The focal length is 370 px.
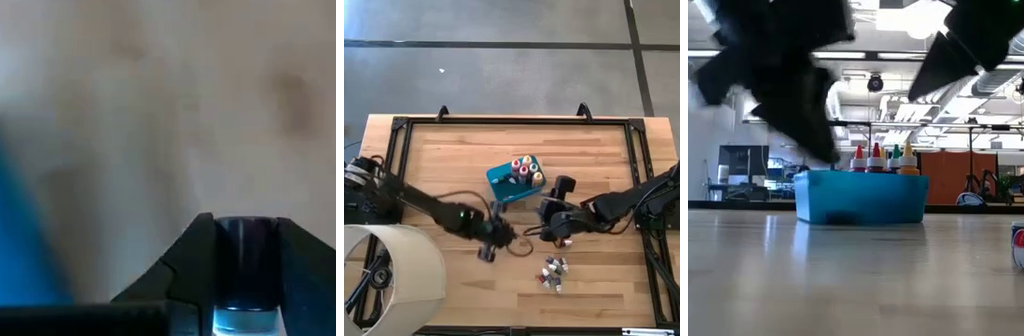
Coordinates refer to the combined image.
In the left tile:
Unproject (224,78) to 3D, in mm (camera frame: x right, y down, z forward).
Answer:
(28, -45, 181)

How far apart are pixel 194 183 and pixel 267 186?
0.036m

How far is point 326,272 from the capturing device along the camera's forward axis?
0.225 feet

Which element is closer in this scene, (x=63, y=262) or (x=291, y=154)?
(x=291, y=154)

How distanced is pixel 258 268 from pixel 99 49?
0.169 m

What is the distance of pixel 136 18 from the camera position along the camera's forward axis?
0.688 ft

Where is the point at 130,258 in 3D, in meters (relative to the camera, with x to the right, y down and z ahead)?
(-0.018, 0.045, 0.187)

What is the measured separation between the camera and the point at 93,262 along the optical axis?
0.643ft

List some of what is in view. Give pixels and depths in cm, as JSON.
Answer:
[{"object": "small vial", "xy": [246, 295], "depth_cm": 9.0}]

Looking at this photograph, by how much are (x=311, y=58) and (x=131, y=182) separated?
0.354ft

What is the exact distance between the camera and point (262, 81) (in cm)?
17.3

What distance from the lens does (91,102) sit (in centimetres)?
21.3

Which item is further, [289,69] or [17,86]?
[17,86]

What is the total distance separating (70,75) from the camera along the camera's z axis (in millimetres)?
223

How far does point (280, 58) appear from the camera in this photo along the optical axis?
17.1cm

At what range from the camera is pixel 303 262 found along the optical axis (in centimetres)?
7.6

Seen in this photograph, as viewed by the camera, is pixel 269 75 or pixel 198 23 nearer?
pixel 269 75

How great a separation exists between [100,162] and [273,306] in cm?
13.5
